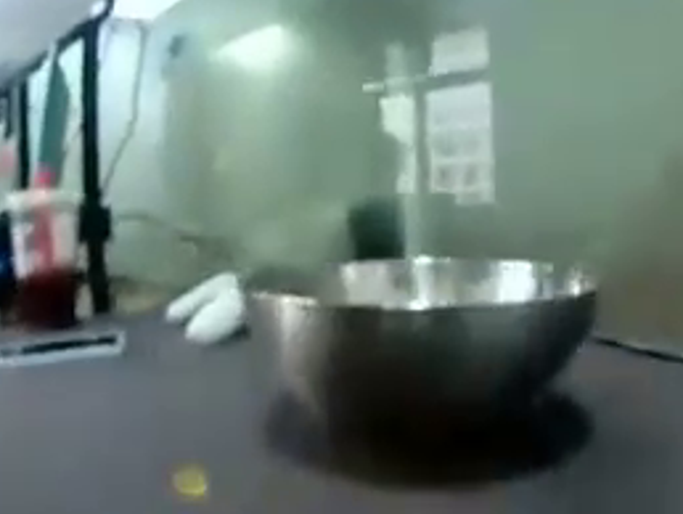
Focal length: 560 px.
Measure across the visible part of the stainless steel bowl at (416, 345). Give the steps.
True span ≈ 14.4 cm
Opposite edges: (271, 345), (578, 345)
Span in pixels = 578 - 271 = 307 px
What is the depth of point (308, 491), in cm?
25.2
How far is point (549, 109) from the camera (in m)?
0.55
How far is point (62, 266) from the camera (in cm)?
67.3
